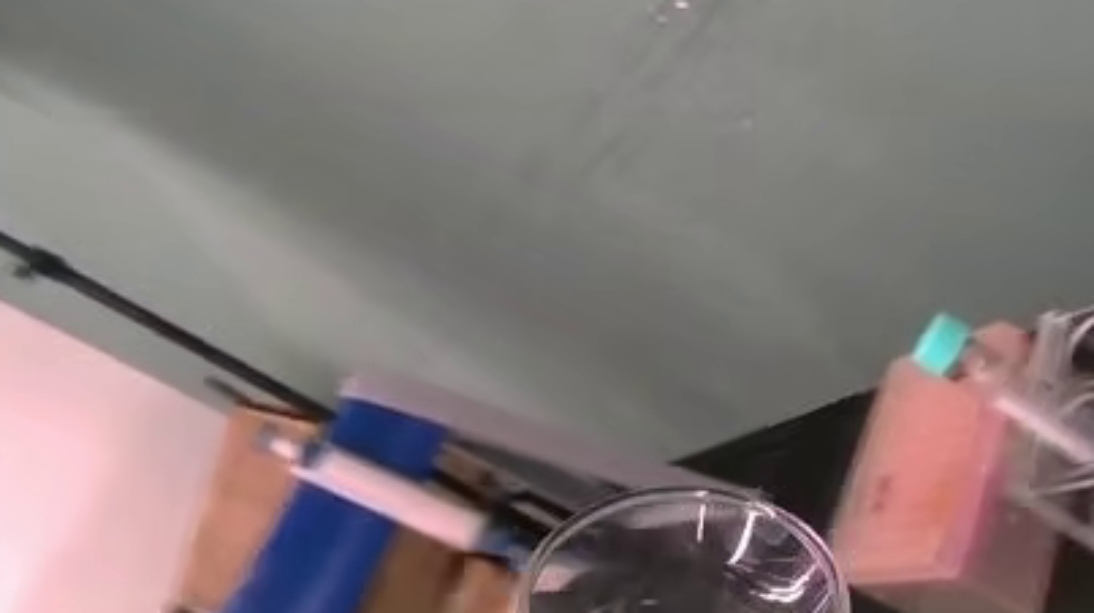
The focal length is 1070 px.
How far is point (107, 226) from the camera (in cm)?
183.0
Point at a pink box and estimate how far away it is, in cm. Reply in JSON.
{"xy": [929, 538], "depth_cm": 43.3}
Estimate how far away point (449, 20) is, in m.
0.997
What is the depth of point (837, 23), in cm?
81.5
